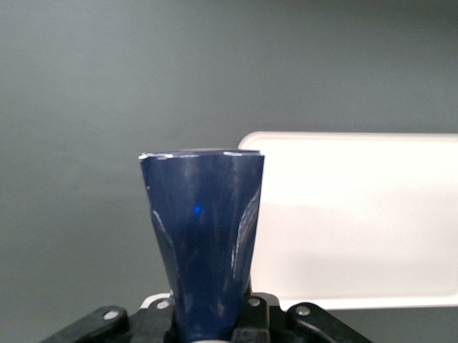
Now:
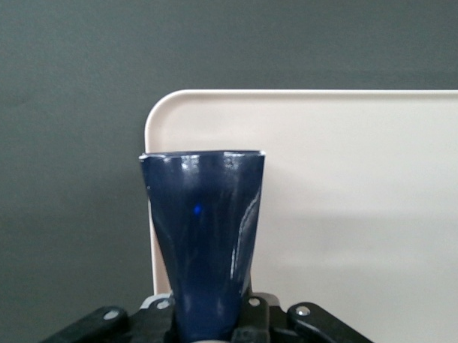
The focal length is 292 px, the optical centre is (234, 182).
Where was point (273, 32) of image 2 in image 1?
[302, 98]
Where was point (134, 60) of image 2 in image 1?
[227, 112]
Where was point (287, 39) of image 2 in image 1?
[309, 101]
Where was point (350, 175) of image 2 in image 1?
[344, 177]
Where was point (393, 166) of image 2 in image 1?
[370, 172]
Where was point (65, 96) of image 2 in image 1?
[191, 130]
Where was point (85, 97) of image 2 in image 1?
[201, 131]
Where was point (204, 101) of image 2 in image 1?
[264, 134]
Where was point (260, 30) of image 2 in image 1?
[295, 97]
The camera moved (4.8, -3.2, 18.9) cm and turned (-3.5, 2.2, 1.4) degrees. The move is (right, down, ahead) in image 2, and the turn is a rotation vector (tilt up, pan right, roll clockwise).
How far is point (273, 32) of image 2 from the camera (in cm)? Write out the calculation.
In image 1: (302, 98)
Lens distortion: small
With the camera's turn undone = (302, 98) rotated by (3.5, -2.2, -1.4) degrees = (289, 78)
Parallax in y = 78 - 32 = 46 px
Pixels from centre = 78 - 182 = -104 px
Depth = (focal length × move down - pixels from centre × move ahead) / parallax = (292 × (-3.2) - (-104) × 18.9) / 46 = (-934.4 - (-1965.6)) / 46 = 1031.2 / 46 = 22.4 cm
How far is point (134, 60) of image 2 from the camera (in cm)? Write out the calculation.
In image 1: (227, 112)
Lens distortion: small
With the camera's turn undone = (227, 112) rotated by (3.5, -2.2, -1.4) degrees = (214, 93)
Parallax in x = 214 - 134 = 80 px
Pixels from centre = 214 - 234 = -20 px
Depth = (focal length × move right - pixels from centre × move ahead) / parallax = (292 × 4.8 - (-20) × 18.9) / 80 = (1401.6 - (-378)) / 80 = 1779.6 / 80 = 22.2 cm
